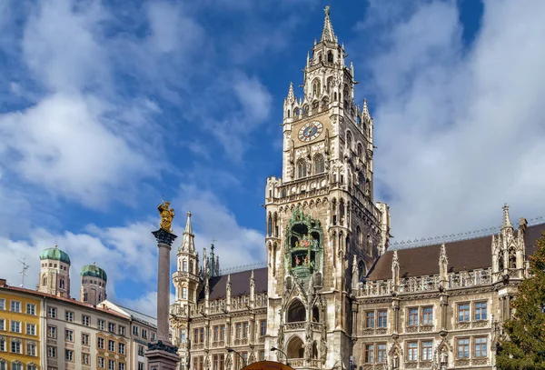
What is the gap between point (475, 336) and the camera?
7419 cm

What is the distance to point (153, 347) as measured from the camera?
189 ft

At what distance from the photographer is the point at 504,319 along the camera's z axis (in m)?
71.9

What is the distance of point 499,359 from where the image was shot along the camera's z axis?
58719 mm

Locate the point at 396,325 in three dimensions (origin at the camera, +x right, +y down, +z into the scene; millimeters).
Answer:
(12605, 14221, 78625)

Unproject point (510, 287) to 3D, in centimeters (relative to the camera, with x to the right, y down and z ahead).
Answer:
(2231, 961, 7238)

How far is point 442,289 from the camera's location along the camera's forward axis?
251 ft

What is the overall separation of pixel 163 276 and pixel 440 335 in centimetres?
3031

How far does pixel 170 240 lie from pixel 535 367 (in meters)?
29.4

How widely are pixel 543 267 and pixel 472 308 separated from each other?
1756 cm

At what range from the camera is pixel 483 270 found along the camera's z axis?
75.9 m

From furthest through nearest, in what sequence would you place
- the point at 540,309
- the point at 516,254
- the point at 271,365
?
the point at 516,254 → the point at 540,309 → the point at 271,365

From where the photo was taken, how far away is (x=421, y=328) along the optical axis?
77375mm

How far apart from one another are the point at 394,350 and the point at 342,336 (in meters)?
5.37

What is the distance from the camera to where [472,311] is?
7512 cm

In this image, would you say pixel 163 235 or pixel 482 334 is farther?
pixel 482 334

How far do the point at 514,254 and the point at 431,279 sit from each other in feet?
29.6

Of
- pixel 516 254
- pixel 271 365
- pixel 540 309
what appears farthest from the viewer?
pixel 516 254

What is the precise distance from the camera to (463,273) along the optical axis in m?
76.7

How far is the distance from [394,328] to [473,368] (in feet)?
29.5

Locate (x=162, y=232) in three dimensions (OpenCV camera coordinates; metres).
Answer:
(-8.79, 3.76, 61.59)

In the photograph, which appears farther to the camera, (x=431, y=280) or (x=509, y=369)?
(x=431, y=280)
